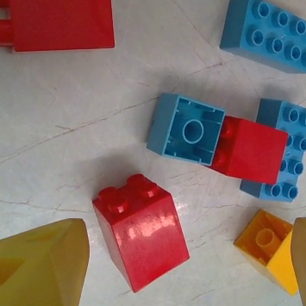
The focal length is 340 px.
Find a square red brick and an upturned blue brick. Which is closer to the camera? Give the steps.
Square red brick: at (140, 232), depth ≈ 15.6 cm
Upturned blue brick: at (186, 127), depth ≈ 18.3 cm
Depths: 15.6 < 18.3
Closer to the camera: square red brick
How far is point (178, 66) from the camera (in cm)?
19.3
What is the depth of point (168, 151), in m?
0.175
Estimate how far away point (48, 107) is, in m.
0.160
